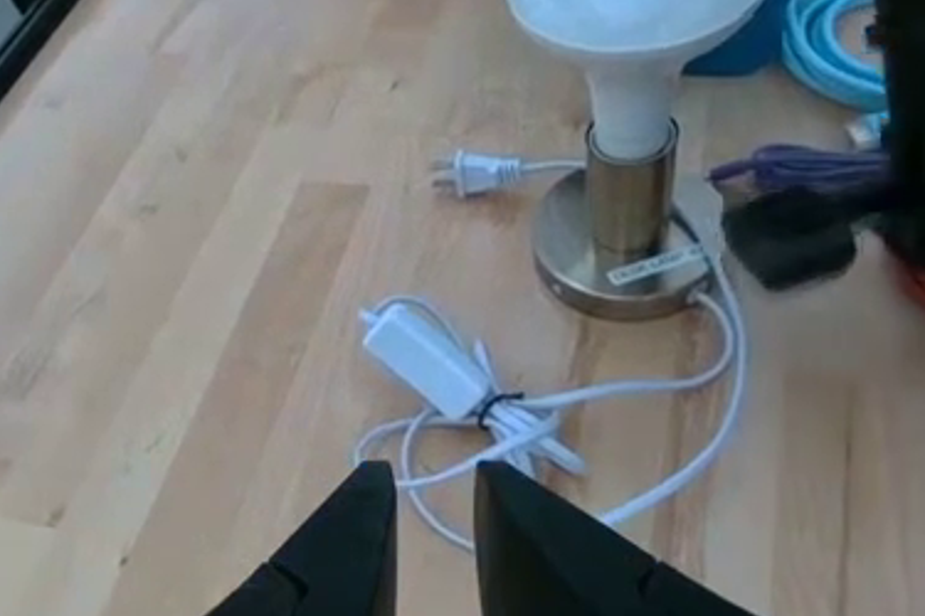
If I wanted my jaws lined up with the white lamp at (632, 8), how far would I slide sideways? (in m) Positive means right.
0.09

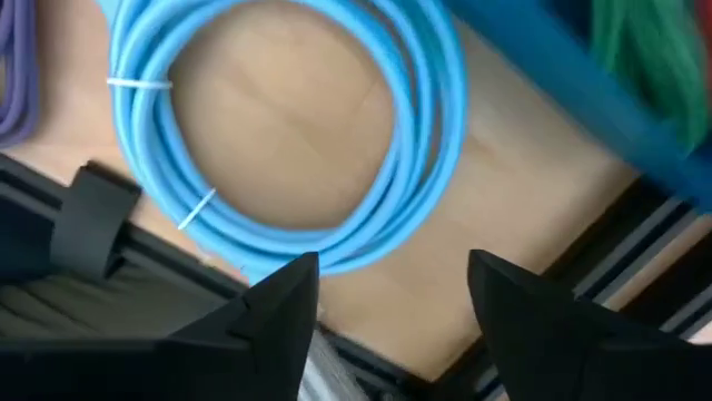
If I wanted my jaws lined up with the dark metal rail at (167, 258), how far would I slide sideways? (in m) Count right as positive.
-0.11

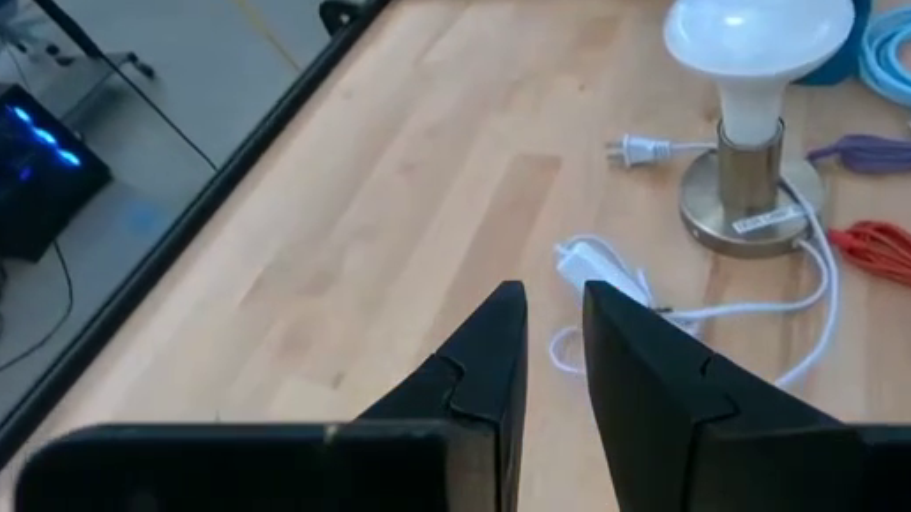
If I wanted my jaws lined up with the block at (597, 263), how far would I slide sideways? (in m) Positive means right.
0.05

